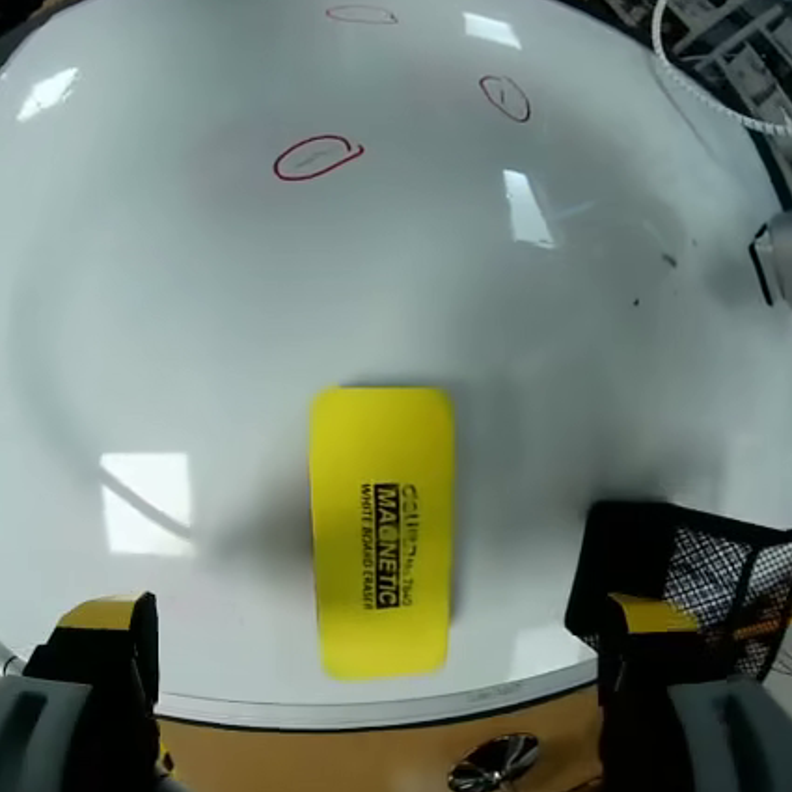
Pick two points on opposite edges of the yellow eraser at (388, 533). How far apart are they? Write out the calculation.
True span: about 4.8 cm
Edges: (314, 533), (451, 533)
Span in the image = 451 - 314 = 137 px
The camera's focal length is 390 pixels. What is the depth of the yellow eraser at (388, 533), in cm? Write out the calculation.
Distance = focal length * true span / span in the image = 390 * 4.8 / 137 = 13.7 cm
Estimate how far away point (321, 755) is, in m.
0.159
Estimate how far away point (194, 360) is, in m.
0.145
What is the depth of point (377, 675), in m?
0.130
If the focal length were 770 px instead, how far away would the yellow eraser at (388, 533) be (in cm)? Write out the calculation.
Distance = focal length * true span / span in the image = 770 * 4.8 / 137 = 27.0 cm
